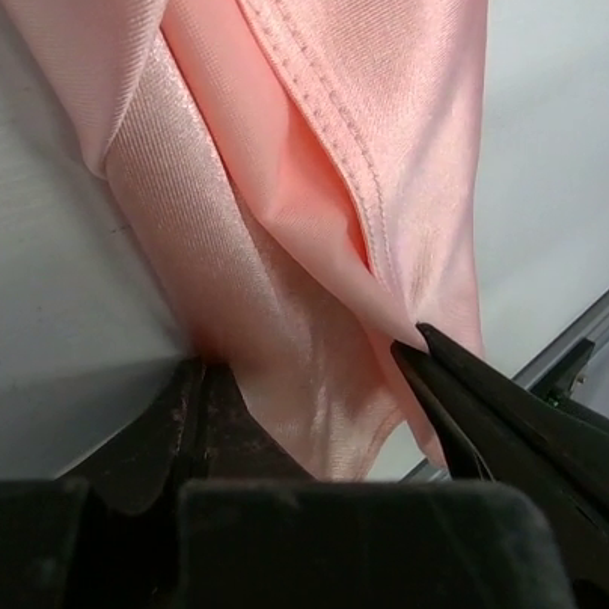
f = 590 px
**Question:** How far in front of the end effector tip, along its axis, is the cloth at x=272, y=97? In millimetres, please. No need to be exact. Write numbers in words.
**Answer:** Twenty-four millimetres

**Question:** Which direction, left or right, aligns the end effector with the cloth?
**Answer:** Right

